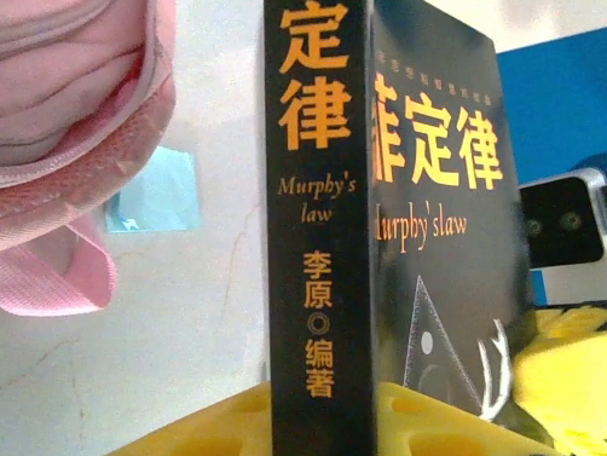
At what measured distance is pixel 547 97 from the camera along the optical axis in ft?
1.929

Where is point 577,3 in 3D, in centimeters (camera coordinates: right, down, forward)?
(33.9, -27.8, 57.1)

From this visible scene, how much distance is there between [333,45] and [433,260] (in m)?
0.084

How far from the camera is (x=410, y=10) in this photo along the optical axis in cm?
14.0

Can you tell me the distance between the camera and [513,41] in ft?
1.971

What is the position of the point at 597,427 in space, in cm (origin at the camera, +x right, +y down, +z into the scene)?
(9.3, 6.3, 14.5)

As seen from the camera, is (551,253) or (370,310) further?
(551,253)

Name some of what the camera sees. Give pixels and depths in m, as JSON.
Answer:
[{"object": "student bag", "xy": [32, 74], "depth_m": 0.172}]

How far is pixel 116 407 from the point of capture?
242 millimetres

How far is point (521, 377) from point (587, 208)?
0.100 meters

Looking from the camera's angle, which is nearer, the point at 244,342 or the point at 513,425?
the point at 513,425

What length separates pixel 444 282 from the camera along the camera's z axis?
0.434ft

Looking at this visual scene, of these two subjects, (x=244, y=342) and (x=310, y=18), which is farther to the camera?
(x=244, y=342)

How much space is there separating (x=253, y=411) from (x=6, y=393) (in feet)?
0.537

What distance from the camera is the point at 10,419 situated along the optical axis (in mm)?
194

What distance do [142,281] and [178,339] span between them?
45 millimetres

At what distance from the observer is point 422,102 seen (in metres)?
0.136

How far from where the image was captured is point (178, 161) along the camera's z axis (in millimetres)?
308
